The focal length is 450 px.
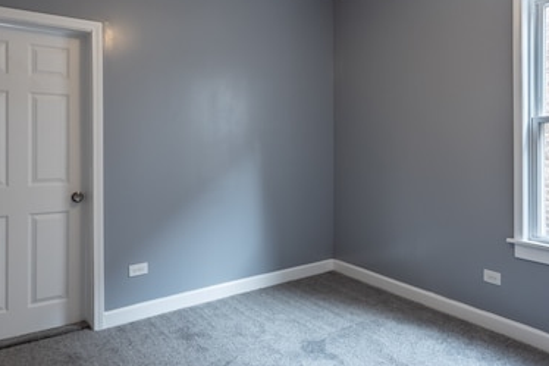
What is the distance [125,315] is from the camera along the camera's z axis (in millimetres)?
3493

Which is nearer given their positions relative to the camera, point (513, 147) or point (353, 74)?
point (513, 147)

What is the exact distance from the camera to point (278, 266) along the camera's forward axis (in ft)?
13.7

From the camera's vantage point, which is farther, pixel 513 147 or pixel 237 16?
pixel 237 16

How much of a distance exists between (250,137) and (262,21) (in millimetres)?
1031

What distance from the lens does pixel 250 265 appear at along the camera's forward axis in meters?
4.03

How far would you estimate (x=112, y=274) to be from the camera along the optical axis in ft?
11.3

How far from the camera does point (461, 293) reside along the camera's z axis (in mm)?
3143

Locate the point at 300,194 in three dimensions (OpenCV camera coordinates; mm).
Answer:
(264, 104, 4261)

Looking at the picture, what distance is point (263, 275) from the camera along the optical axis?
409 cm

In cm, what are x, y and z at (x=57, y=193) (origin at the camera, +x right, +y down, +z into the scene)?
(-147, 6, 339)

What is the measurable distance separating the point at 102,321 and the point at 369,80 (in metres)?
2.81

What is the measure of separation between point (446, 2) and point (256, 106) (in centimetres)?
180

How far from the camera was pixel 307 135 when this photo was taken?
4.25 meters

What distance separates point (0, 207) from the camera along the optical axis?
10.6 feet

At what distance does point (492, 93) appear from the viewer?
281 cm

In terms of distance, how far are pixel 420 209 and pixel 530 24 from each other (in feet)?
5.16

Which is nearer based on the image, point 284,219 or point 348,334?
point 348,334

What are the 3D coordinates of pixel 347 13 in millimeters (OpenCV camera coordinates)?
(700, -1616, 4097)

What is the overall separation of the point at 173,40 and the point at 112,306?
2.00 metres

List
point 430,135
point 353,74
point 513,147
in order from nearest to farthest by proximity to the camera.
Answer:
1. point 513,147
2. point 430,135
3. point 353,74

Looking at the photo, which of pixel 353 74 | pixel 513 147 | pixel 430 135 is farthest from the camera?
pixel 353 74

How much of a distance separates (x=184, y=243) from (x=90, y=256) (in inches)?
25.4
